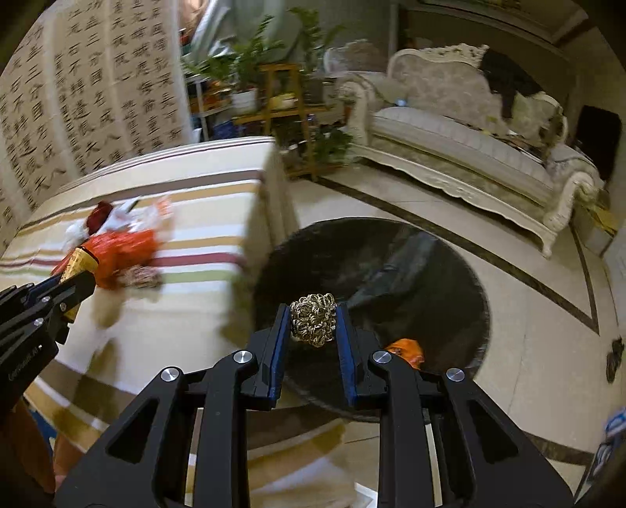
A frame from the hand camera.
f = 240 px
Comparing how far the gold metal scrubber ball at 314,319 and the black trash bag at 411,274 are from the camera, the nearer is the gold metal scrubber ball.
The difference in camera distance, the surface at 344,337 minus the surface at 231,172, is -216 mm.
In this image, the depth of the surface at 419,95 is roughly 1513 mm.
